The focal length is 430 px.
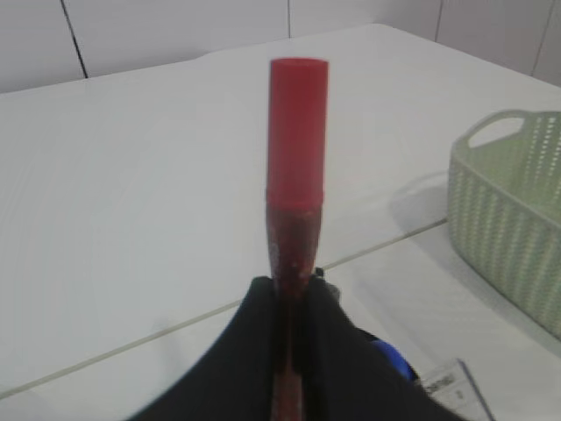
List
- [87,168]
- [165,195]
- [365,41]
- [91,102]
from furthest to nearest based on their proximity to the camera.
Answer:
1. [365,41]
2. [91,102]
3. [87,168]
4. [165,195]

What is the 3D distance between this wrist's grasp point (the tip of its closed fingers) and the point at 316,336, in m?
0.035

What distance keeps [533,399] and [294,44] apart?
72.8 centimetres

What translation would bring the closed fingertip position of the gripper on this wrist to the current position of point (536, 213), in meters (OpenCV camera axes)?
(0.155, -0.021, 0.148)

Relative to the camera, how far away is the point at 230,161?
0.500 meters

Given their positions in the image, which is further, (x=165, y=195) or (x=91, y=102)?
(x=91, y=102)

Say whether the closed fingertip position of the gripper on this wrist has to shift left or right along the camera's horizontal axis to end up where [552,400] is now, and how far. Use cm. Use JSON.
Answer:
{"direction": "right", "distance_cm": 16.4}

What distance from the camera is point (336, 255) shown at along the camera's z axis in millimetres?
371

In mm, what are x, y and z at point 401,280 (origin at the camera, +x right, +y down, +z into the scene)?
(97, 67, 346)

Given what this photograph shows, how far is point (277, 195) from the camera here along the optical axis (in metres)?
0.094

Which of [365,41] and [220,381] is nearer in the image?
[220,381]

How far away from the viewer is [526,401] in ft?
0.868

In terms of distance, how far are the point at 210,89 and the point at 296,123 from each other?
0.616 m

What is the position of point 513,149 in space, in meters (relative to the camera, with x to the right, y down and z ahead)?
(0.206, -0.042, 0.386)

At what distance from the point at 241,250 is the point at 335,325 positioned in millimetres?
293

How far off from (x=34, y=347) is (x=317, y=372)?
301 mm

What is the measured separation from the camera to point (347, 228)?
39.9cm

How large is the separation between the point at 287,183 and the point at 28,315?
318 millimetres

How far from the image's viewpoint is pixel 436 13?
1.003 metres

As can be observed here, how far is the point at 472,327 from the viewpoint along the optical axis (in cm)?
30.9

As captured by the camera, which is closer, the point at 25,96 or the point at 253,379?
the point at 253,379

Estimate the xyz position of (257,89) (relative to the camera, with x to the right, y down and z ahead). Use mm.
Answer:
(-37, -165, 669)

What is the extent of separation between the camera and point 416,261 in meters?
0.363

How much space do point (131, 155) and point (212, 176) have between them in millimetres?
115

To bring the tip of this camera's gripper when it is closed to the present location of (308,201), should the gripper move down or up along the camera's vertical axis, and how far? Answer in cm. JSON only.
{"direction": "up", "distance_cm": 3.1}

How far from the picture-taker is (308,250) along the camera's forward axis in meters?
0.100

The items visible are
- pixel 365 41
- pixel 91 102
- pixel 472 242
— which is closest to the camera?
pixel 472 242
